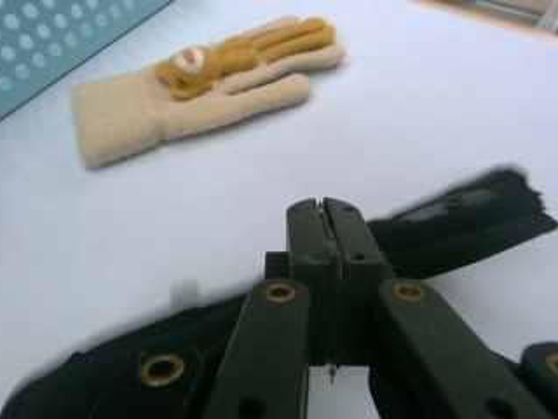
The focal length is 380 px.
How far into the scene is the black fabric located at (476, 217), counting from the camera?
13.0cm.

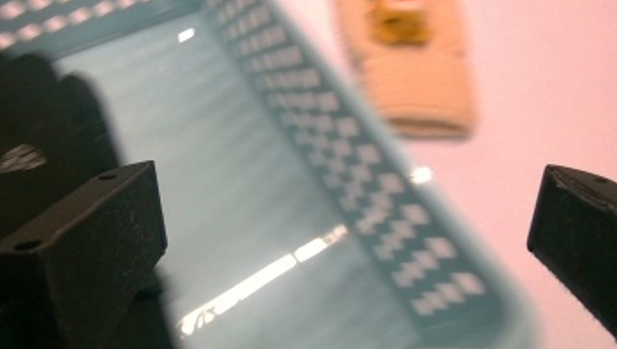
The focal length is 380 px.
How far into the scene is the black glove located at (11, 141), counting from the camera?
18.7cm.

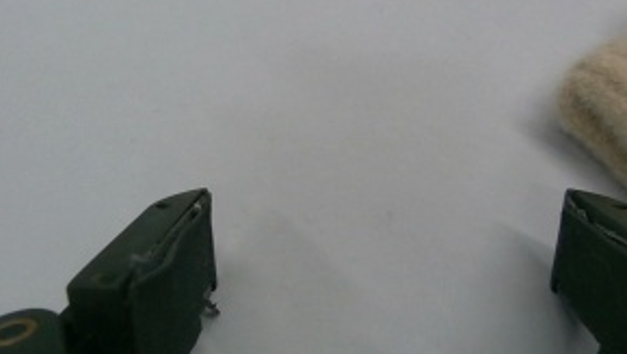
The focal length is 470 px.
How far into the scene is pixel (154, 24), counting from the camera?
15.2cm.

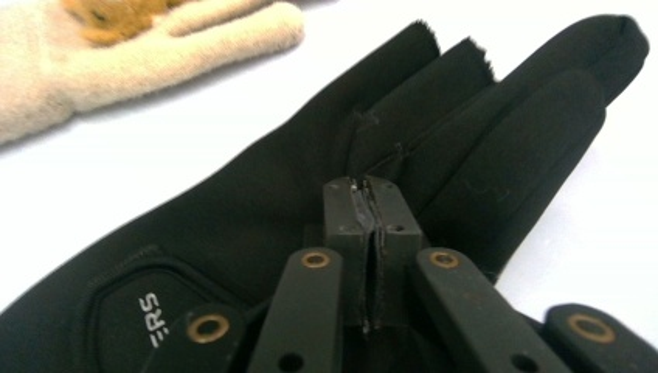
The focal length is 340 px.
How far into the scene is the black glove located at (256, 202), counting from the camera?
10.6cm.

